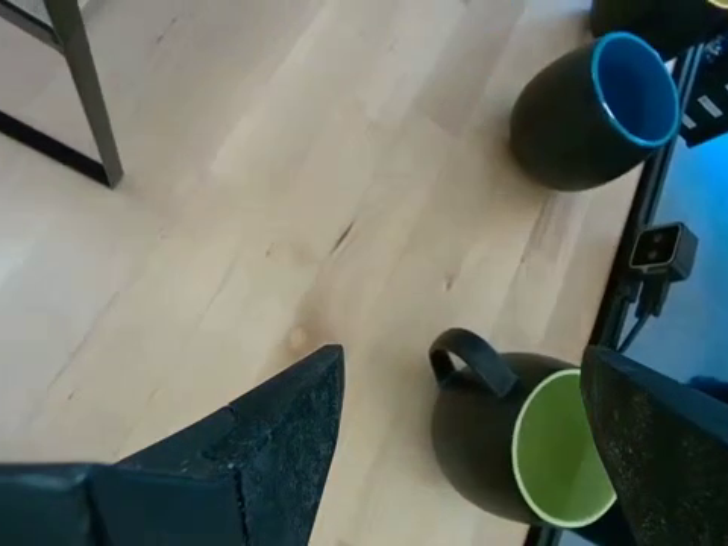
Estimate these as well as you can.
**For this image, determine the depth of the green mug near (533, 448). Measure in cm. Format: JSON**
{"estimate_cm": 33.5}

**Find the real distance, not the image one, between the green mug near (533, 448) and the surface at (642, 473). Measure in cm. Format: JSON**
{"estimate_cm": 28.4}

**What's the distance to the surface at (46, 82) from the camera position? Measure in cm. Format: JSON**
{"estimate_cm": 30.2}

**Looking at this photo, would you say the surface at (26, 178) is nearer to the camera than the surface at (413, 433)? Format: JSON**
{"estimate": true}

**Say the depth of the surface at (642, 473). Measure in cm. Format: JSON**
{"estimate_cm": 7.7}

**How far is the surface at (112, 343) from me, looking through this camera? Measure in cm. Format: JSON**
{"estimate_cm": 29.2}

**Report the depth value at the surface at (392, 288). Measure in cm. Format: JSON**
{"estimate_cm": 36.0}

